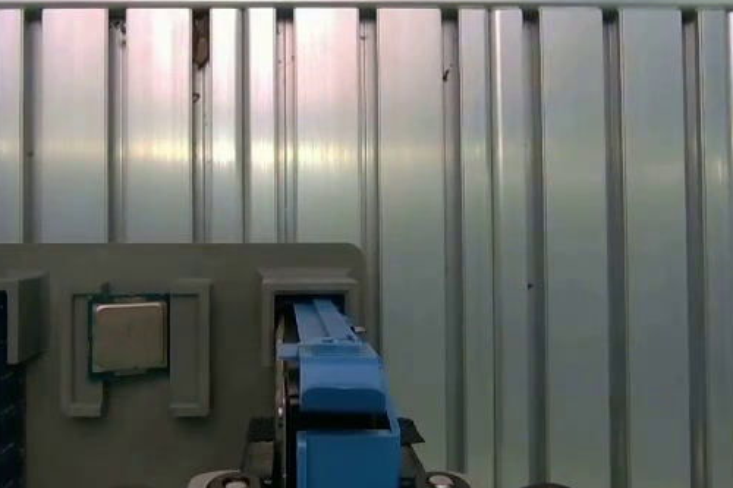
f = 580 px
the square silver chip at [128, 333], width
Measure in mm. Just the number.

31

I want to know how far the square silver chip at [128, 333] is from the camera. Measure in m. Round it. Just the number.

0.26

